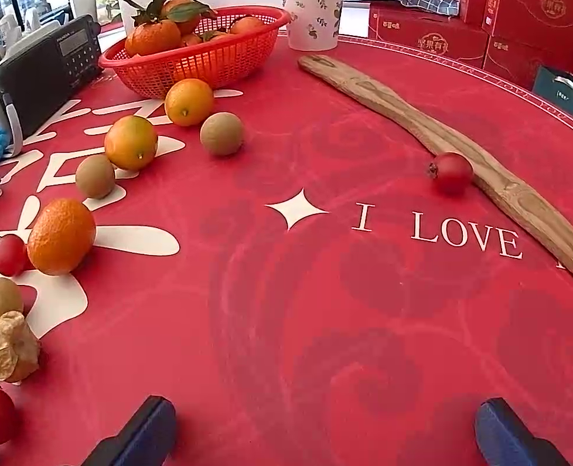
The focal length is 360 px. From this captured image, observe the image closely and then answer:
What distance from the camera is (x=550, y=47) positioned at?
2.957 ft

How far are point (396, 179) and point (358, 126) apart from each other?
2.26 inches

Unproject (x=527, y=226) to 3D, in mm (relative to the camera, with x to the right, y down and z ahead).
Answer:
(115, -8, 148)

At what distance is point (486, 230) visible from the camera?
153mm

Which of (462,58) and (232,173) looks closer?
(232,173)

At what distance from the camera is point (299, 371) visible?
0.376 ft

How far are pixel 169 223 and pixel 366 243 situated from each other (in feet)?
0.309

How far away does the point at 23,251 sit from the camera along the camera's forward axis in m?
0.159

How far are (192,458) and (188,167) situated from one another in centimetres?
15.4

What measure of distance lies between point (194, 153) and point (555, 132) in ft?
0.891

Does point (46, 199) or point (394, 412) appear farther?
point (46, 199)

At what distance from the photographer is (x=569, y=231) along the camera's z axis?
140mm

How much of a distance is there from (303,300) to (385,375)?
42mm

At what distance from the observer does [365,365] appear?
0.373ft

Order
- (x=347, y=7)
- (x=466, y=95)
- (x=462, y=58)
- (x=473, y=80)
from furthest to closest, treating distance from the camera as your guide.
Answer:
(x=347, y=7)
(x=462, y=58)
(x=473, y=80)
(x=466, y=95)

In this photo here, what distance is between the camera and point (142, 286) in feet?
0.480

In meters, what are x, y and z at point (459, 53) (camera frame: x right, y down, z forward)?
(0.583, -0.673, 1.074)

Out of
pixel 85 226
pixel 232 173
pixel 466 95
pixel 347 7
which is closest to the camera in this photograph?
pixel 85 226

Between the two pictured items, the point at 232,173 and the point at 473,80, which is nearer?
the point at 232,173

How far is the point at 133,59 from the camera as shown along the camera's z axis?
0.226 metres

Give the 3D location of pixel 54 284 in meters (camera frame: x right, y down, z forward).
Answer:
(-0.117, 0.020, 0.153)

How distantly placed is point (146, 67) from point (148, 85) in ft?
0.069

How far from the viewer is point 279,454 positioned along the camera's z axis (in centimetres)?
9.5
